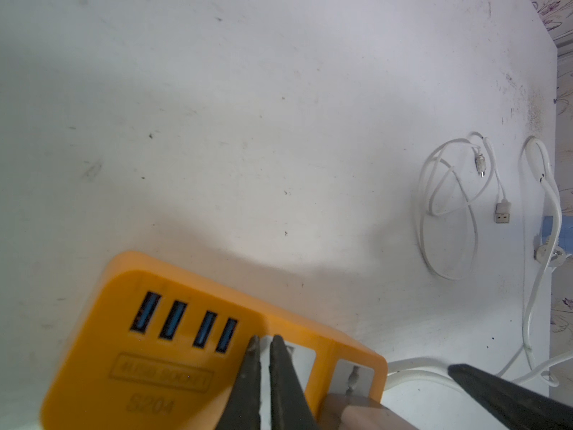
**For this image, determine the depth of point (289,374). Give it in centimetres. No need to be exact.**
Maybe 7 centimetres.

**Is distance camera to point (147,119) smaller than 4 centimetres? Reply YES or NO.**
NO.

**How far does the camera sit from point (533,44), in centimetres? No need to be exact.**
Point (533,44) sits about 43 centimetres away.

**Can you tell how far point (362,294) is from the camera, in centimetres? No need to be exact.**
Approximately 18 centimetres.

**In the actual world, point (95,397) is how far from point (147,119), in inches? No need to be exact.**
Somewhere around 4 inches.

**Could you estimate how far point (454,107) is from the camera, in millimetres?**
261 millimetres, roughly.

